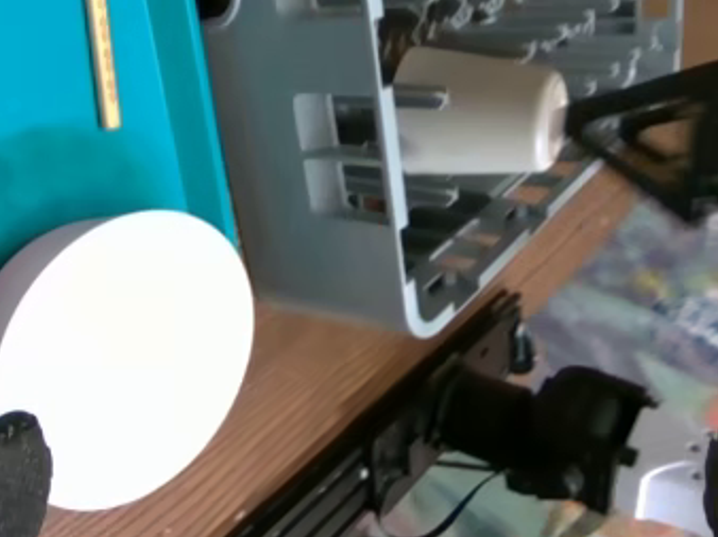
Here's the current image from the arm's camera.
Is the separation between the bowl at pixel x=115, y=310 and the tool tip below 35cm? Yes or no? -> Yes.
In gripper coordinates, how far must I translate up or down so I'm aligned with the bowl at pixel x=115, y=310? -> Down by 10.2cm.
